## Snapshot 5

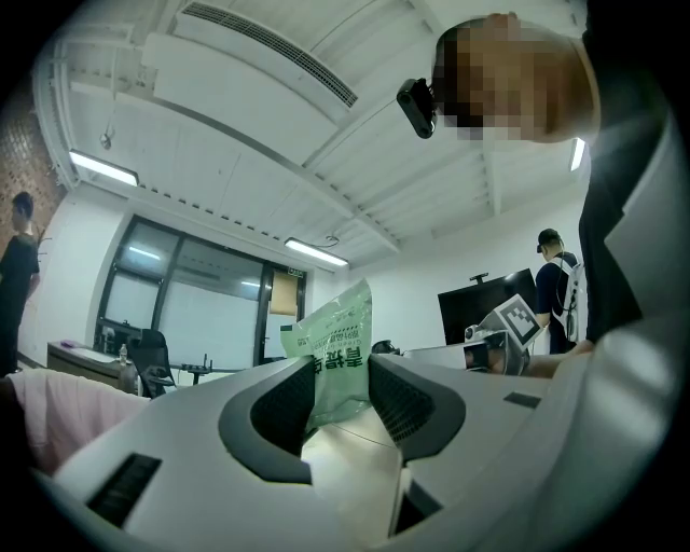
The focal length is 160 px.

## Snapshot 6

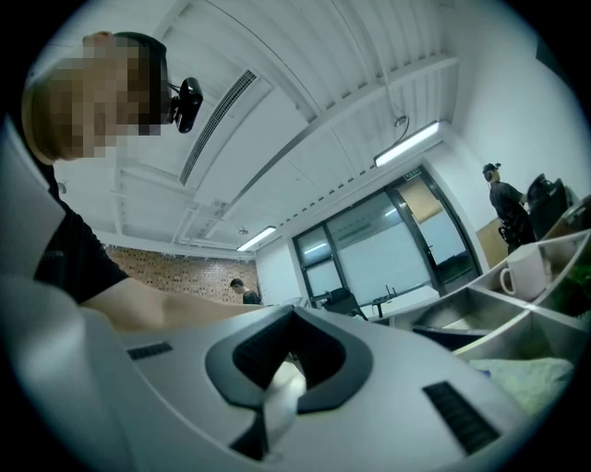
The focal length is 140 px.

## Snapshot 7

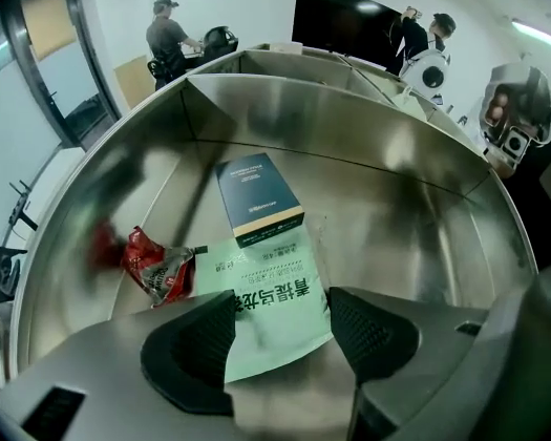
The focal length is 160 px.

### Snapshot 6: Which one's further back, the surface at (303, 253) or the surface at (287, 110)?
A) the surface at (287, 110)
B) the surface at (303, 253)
B

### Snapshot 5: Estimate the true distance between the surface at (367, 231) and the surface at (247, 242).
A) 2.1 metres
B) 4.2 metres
A

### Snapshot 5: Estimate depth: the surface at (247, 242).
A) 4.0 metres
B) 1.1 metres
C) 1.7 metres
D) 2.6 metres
D

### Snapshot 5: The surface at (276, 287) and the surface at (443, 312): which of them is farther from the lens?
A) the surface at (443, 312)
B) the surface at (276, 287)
B

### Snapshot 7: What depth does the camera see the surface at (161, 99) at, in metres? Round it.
0.1 metres

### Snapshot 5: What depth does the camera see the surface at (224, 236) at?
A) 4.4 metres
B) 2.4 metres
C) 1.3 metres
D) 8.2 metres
B

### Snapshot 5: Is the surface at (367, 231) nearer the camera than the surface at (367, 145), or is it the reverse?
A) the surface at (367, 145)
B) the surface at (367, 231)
A

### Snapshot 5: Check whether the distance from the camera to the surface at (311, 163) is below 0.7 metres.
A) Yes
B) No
B

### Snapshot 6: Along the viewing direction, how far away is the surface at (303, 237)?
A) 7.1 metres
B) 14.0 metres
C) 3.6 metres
C

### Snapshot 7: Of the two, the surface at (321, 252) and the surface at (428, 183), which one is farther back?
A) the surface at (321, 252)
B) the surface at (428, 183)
B

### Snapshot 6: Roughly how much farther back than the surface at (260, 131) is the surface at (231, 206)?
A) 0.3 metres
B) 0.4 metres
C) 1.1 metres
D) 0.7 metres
C

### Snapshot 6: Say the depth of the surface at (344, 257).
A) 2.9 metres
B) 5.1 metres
A

